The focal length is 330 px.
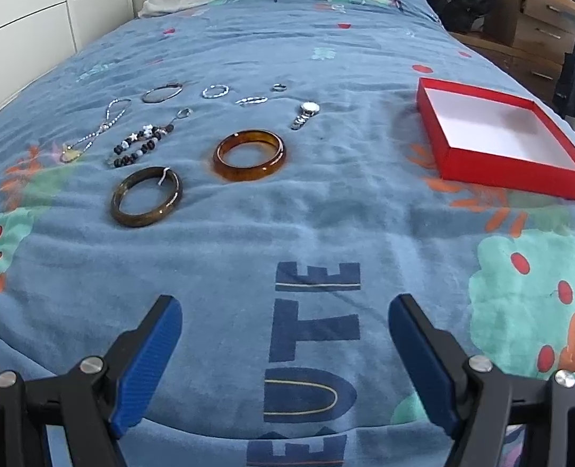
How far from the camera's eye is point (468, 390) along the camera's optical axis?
6.5 cm

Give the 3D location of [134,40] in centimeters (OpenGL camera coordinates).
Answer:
(-45.8, 56.9, -76.8)

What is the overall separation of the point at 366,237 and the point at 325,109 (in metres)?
0.211

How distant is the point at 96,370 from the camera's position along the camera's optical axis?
0.067 m

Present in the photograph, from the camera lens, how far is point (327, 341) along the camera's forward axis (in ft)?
0.645

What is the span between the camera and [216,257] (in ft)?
0.788

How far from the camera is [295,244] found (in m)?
0.248

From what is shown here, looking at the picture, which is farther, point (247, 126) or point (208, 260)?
point (247, 126)

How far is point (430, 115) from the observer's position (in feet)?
1.112

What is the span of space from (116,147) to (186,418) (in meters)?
0.324

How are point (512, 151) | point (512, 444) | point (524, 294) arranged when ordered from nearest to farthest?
point (512, 444) → point (524, 294) → point (512, 151)

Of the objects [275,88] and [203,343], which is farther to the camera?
[275,88]

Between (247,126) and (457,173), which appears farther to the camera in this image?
(247,126)

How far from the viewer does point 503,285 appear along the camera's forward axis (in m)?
0.208

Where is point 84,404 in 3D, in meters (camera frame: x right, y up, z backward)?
(-0.046, -0.040, -0.056)

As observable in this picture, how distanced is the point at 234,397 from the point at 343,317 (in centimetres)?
8.6

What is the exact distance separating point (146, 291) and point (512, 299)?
0.271 metres

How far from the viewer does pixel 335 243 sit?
0.815 ft

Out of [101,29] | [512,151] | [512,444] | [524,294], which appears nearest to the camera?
[512,444]

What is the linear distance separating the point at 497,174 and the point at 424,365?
27.7 centimetres

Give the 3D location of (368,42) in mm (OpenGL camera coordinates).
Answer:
(194, 445, -654)

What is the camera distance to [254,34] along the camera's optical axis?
2.210 feet

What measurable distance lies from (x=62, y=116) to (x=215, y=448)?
0.542 meters
